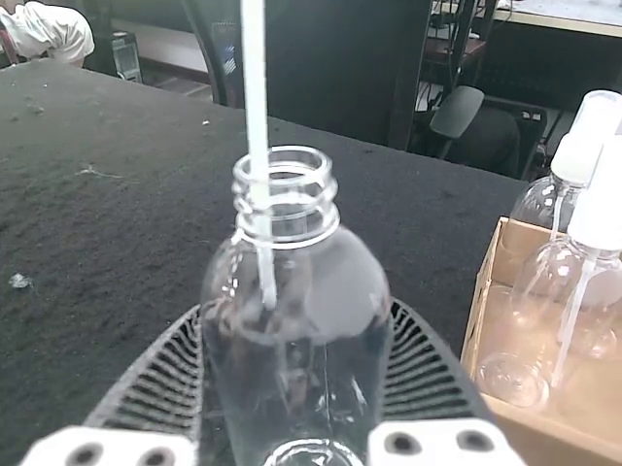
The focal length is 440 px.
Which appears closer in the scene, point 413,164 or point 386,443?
point 386,443

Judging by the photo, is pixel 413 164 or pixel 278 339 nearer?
pixel 278 339

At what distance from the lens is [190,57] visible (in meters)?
2.16

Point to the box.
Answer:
(486,292)

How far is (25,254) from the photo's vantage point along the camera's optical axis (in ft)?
1.00

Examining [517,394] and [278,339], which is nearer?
[278,339]

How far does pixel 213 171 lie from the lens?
393 millimetres

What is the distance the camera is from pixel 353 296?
101 mm

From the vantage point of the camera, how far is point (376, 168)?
404mm

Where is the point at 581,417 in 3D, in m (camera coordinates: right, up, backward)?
(0.138, -0.095, -0.221)

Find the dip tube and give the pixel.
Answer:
(255, 116)

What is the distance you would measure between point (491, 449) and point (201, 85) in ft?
7.45

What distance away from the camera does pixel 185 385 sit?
3.71 inches

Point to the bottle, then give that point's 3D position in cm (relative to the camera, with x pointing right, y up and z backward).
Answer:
(293, 340), at (-0.3, -2.5, -9.9)

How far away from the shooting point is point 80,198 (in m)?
0.36

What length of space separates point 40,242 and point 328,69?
60.5 cm

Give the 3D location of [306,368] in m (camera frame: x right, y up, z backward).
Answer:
(0.000, -0.032, -0.102)

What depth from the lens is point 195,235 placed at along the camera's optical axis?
12.79 inches

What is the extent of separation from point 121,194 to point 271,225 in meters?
0.31

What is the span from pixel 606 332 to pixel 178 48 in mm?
2264
